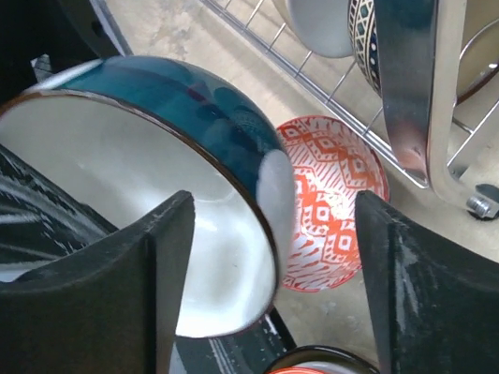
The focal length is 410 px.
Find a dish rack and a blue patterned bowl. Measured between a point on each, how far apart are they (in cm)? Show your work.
Dish rack: at (410, 126), depth ≈ 12.1 cm
Blue patterned bowl: at (143, 106), depth ≈ 11.9 cm
Gap across the image ≈ 7.9 cm
Depth gap = 12.1 − 11.9 = 0.2 cm
Straight-line distance = √(gap across the image² + depth gap²) = √(7.9² + 0.2²) = 7.9 cm
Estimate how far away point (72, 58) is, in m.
0.18
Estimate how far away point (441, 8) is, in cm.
8.3
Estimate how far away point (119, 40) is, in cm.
56.8
